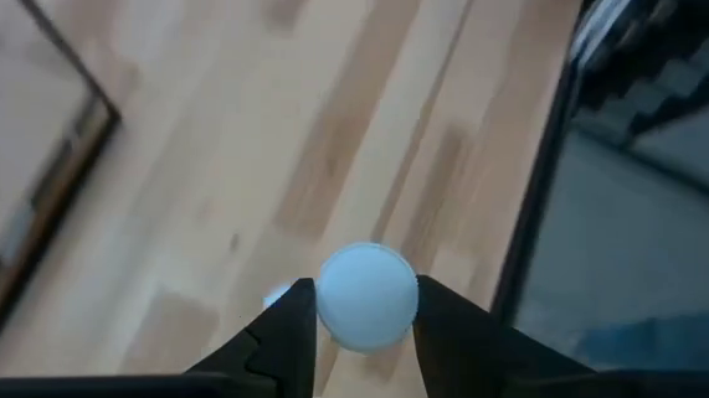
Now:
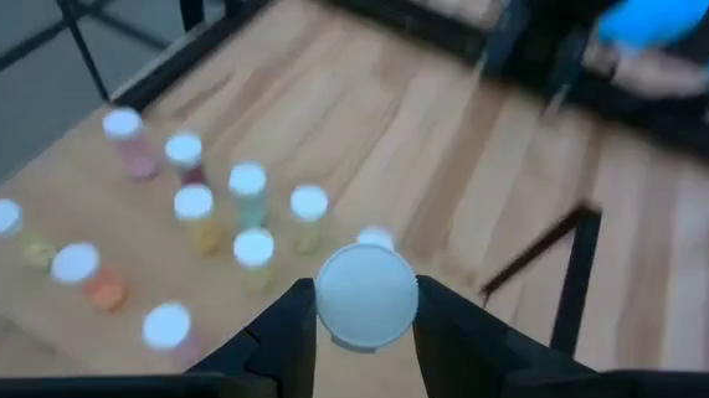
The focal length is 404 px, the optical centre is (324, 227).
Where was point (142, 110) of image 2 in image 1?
out of view
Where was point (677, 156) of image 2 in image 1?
out of view
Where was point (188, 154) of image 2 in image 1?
out of view
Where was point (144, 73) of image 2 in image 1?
out of view
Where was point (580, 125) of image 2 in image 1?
out of view
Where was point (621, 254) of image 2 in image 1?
[341, 34]
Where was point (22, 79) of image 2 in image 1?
out of view
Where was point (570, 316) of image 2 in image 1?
moved
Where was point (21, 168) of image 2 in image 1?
out of view
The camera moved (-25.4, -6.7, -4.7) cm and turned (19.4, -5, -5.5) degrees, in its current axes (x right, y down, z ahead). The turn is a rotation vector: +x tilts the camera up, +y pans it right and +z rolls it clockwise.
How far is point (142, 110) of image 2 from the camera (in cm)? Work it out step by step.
Same point in image 1: out of view, so can't triangulate
Estimated depth ~ 45.7 cm
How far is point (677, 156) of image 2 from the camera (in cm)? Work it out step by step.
Same point in image 1: out of view, so can't triangulate
Estimated depth ~ 49.5 cm
